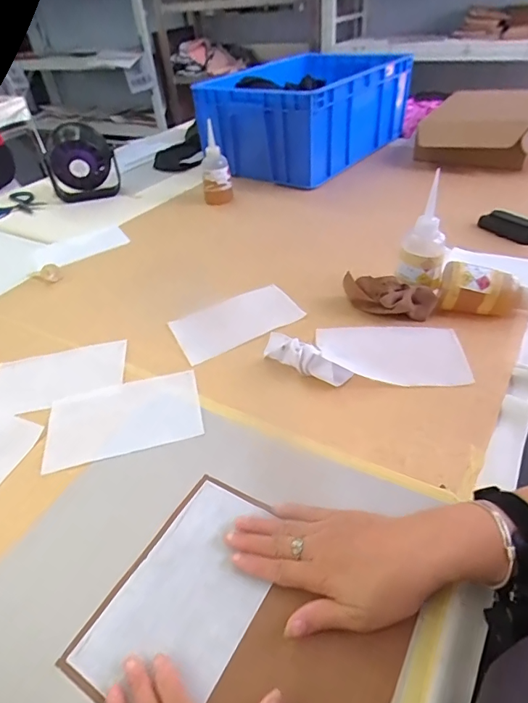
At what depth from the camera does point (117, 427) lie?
1.655 feet

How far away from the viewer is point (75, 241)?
839mm

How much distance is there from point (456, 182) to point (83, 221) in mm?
865

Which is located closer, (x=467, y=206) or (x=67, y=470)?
(x=67, y=470)

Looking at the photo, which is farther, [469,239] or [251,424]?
[469,239]

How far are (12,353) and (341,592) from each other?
1.795 ft

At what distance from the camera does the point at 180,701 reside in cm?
30.4

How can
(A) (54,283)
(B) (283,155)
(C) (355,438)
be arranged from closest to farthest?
1. (C) (355,438)
2. (A) (54,283)
3. (B) (283,155)

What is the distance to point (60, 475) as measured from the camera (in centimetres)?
46.7

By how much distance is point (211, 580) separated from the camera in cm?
37.4

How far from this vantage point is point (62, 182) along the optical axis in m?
1.000

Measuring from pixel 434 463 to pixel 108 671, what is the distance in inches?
13.10

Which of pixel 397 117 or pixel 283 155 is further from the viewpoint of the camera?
pixel 397 117

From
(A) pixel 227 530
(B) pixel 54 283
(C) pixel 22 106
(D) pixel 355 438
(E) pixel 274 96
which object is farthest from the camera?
(C) pixel 22 106

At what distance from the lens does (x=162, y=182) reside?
1.038 meters

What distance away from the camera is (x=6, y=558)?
0.407m

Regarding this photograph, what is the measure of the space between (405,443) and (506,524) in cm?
14.4

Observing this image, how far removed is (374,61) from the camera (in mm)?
1136

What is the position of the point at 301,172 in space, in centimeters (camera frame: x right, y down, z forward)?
(8.6, -41.2, 101.6)

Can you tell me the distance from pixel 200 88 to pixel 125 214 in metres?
0.333

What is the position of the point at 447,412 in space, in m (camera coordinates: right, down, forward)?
(0.198, 0.066, 0.477)

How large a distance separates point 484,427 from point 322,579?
0.243 metres

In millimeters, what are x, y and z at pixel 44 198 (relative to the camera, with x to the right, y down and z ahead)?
(-517, -361, 1038)
